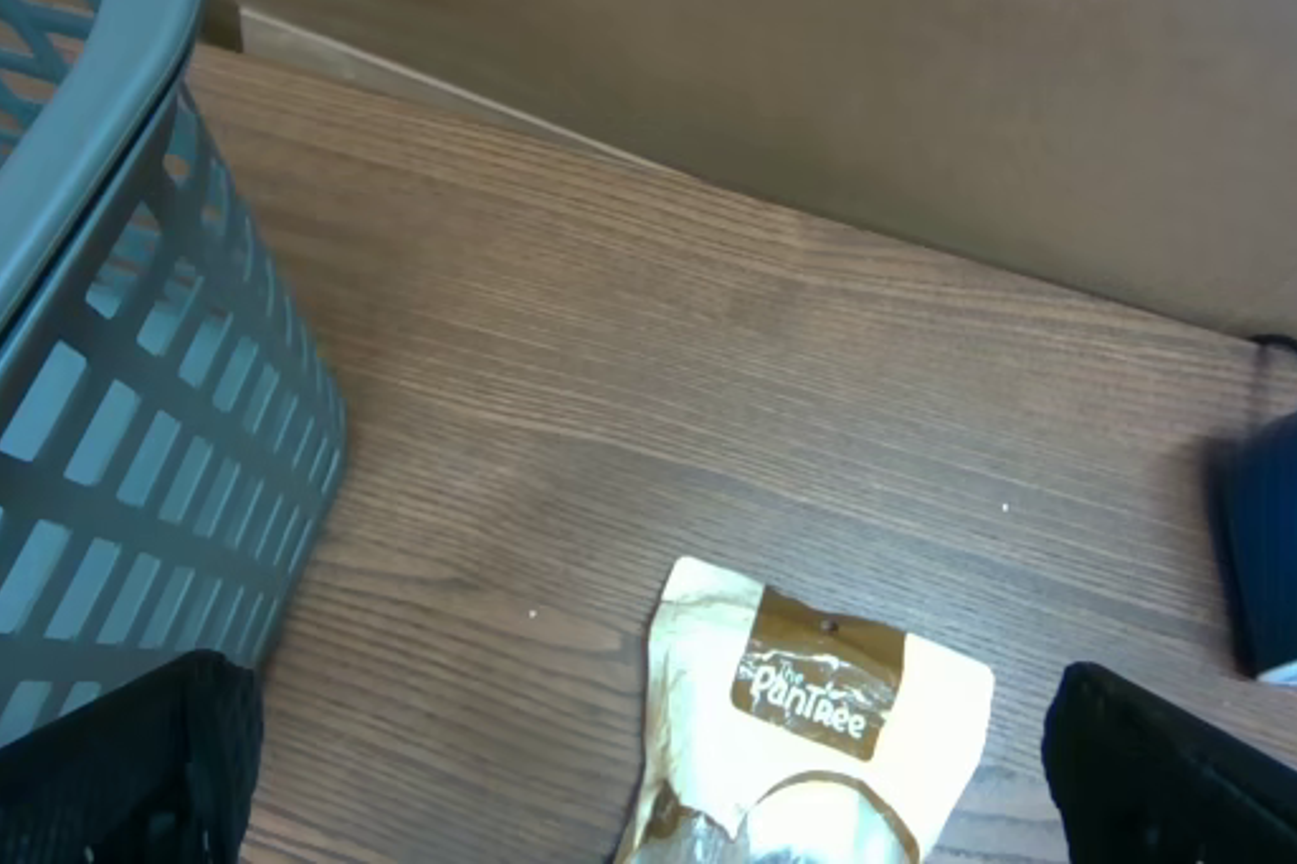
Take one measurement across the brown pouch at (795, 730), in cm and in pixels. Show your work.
Actual size ≈ 14.8 cm
Endpoints: (647, 709), (978, 757)
Apparent size = √((978 - 647)² + (757 - 709)²) = 334 px
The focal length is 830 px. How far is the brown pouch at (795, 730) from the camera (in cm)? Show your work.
Depth = focal length · actual size / apparent size = 830 · 14.8 / 334 = 36.8 cm
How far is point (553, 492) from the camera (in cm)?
41.4
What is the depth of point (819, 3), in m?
0.376
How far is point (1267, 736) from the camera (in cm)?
37.7
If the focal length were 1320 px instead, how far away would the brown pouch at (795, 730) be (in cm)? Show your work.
Depth = focal length · actual size / apparent size = 1320 · 14.8 / 334 = 58.5 cm
